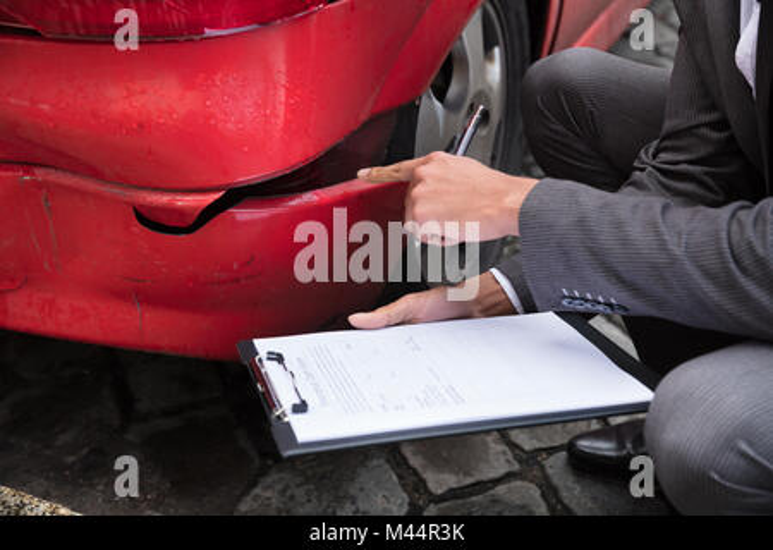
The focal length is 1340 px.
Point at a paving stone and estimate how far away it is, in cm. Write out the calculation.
Position in the image: (328, 487)
Edge pixels: (239, 502), (399, 483)
Size in the image = √((399 − 239)² + (502 − 483)²) = 161 px
True size ≈ 14.6 cm
Depth = focal length × true size ÷ size in the image = 1340 × 14.6 ÷ 161 = 121.5 cm
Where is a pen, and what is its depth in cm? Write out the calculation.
Position in the image: (469, 131)
Edge pixels: (457, 155), (483, 107)
Size in the image = √((483 − 457)² + (155 − 107)²) = 55 px
True size ≈ 4.6 cm
Depth = focal length × true size ÷ size in the image = 1340 × 4.6 ÷ 55 = 112.1 cm
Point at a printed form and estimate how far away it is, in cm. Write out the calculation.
Position in the image: (444, 375)
Edge pixels: (272, 382), (639, 382)
Size in the image = 639 − 272 = 367 px
True size ≈ 27.5 cm
Depth = focal length × true size ÷ size in the image = 1340 × 27.5 ÷ 367 = 100.4 cm
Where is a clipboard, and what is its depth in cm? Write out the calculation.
Position in the image: (461, 427)
Edge pixels: (265, 409), (657, 382)
Size in the image = √((657 − 265)² + (409 − 382)²) = 393 px
True size ≈ 29.0 cm
Depth = focal length × true size ÷ size in the image = 1340 × 29.0 ÷ 393 = 98.9 cm
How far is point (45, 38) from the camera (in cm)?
101.6
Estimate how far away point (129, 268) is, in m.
1.103
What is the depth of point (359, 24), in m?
1.066
